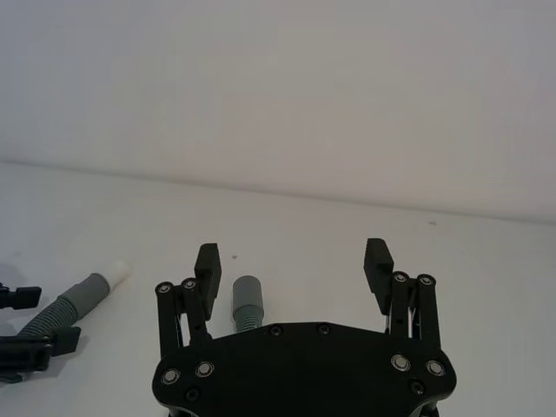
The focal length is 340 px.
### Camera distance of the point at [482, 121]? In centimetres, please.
37.6 centimetres

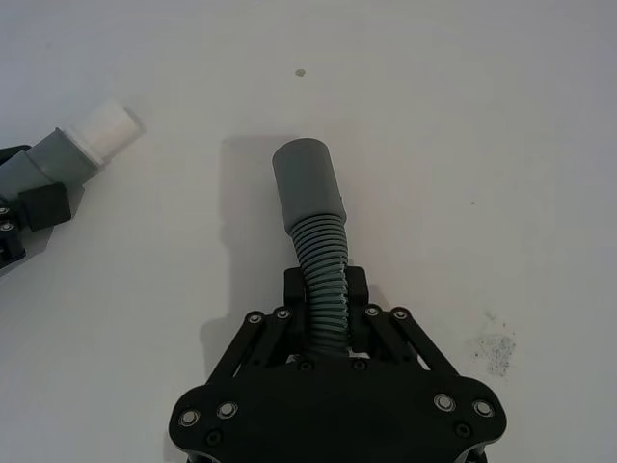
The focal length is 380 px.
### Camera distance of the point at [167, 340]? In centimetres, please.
14.8 centimetres

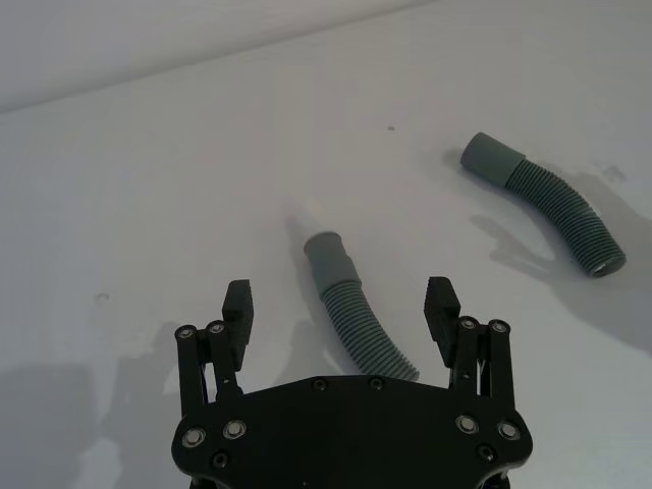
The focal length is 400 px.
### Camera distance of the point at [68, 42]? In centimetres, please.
35.6 centimetres

